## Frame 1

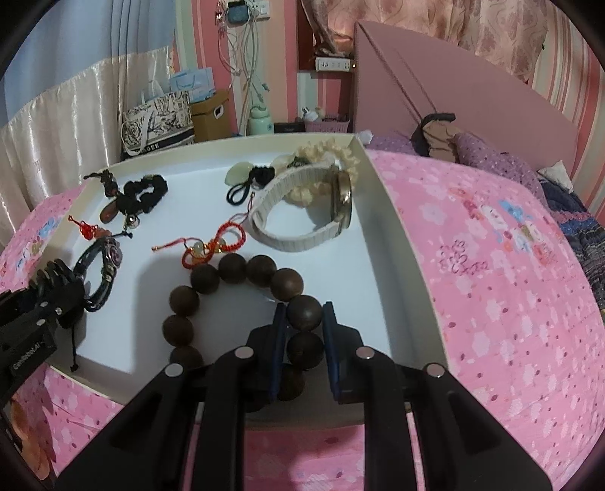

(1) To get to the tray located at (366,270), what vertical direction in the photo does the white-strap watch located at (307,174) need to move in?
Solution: Down.
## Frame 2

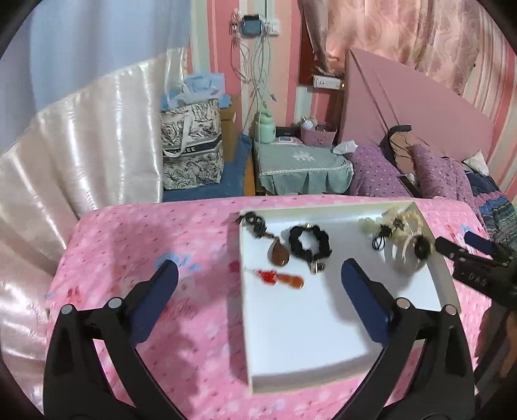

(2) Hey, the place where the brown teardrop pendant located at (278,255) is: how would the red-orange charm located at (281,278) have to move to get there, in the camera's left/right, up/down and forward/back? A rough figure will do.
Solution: 0 cm left / 3 cm up / 2 cm forward.
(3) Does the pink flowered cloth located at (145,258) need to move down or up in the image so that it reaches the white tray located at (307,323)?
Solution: Down.
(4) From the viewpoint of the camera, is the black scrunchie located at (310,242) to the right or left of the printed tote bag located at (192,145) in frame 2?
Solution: Right.
